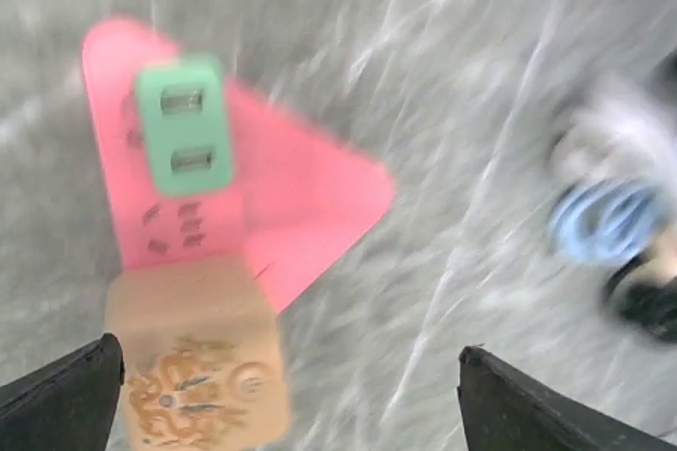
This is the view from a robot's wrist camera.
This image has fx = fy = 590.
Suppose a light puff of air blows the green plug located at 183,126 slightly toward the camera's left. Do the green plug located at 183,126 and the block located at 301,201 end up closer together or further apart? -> further apart
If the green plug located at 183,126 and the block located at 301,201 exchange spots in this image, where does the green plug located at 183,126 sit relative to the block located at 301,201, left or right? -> right
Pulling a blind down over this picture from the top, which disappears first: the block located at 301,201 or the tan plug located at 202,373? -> the block
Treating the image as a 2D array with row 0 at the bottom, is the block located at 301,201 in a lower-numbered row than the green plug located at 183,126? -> yes
